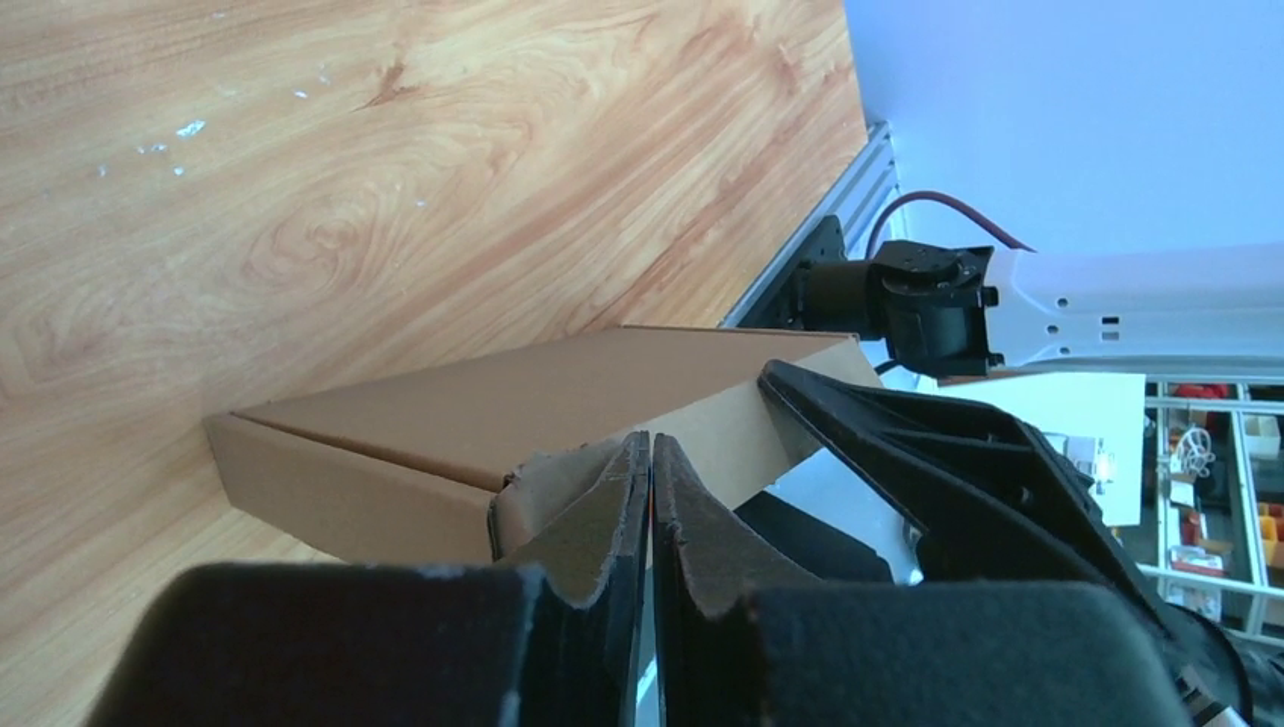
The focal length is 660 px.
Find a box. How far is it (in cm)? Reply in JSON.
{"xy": [371, 465], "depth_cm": 14.9}
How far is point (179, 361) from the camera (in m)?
0.193
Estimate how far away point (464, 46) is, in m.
0.272
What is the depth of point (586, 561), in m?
0.078
